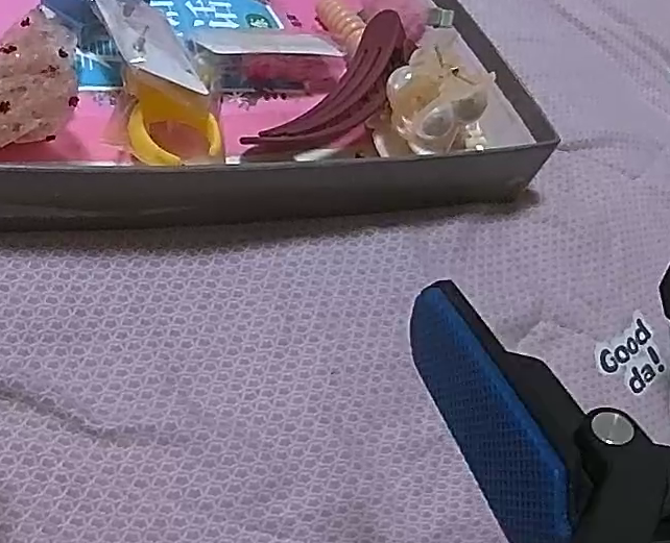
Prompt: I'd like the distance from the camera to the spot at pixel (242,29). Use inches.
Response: Roughly 11.4 in.

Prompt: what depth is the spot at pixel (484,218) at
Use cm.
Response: Roughly 30.2 cm.

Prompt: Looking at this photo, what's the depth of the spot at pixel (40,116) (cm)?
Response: Roughly 21.0 cm.

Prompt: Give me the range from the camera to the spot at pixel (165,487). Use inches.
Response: Roughly 7.3 in.

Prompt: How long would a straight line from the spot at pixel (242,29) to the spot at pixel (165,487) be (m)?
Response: Roughly 0.210 m.

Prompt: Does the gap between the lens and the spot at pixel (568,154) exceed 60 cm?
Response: No.

